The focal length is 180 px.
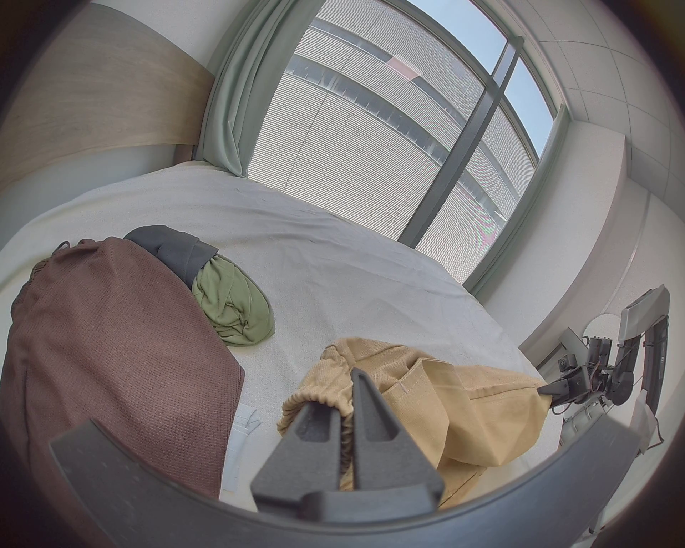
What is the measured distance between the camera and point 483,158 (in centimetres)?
113.2

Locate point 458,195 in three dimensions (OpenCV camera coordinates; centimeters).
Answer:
(95.4, -64.4, 128.5)

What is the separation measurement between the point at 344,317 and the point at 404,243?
4.258 ft

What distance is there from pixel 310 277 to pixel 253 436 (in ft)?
1.014

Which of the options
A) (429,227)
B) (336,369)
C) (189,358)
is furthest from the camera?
(429,227)

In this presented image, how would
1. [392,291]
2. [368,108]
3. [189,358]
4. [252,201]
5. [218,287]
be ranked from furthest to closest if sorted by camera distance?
[368,108] → [252,201] → [392,291] → [218,287] → [189,358]

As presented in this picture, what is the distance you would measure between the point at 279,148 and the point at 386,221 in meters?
0.921

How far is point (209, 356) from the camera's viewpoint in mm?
155

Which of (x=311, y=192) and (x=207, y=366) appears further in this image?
(x=311, y=192)

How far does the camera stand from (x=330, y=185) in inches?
44.89

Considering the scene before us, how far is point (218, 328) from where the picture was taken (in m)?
0.194

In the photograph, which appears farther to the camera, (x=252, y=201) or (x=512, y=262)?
(x=512, y=262)

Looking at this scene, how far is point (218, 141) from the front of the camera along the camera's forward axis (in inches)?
26.65

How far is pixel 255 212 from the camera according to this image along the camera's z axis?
1.771ft

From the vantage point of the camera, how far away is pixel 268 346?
0.224 m

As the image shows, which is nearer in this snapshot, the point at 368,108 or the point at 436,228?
the point at 368,108

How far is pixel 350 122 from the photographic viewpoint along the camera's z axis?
36.76 inches

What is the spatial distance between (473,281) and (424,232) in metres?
0.893

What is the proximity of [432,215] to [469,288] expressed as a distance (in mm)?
987

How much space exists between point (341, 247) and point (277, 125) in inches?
33.64

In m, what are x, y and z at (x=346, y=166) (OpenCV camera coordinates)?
(0.026, -0.699, 1.095)

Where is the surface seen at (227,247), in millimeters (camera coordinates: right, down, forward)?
(-233, -55, 337)

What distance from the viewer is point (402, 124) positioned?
100.5cm
